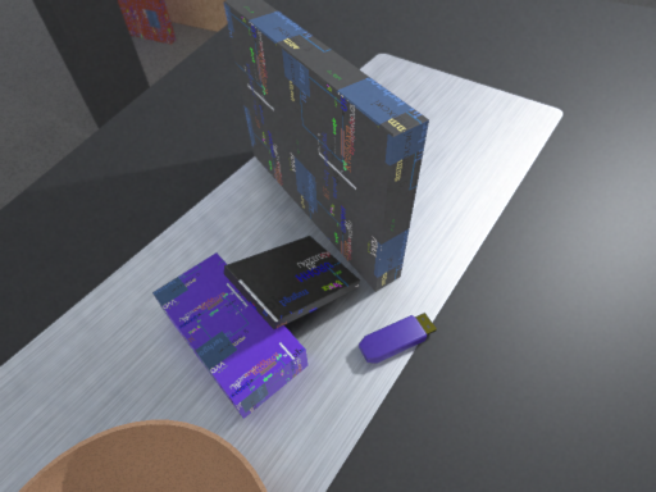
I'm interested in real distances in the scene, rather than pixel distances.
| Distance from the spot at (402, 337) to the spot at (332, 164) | 11.8 centimetres |
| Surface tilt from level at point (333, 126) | 90 degrees |
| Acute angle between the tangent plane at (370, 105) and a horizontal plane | 0 degrees |
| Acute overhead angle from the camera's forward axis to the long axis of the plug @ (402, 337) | 67 degrees |
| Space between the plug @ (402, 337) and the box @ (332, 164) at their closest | 2.9 centimetres |
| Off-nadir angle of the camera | 39 degrees |
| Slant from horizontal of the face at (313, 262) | 20 degrees |
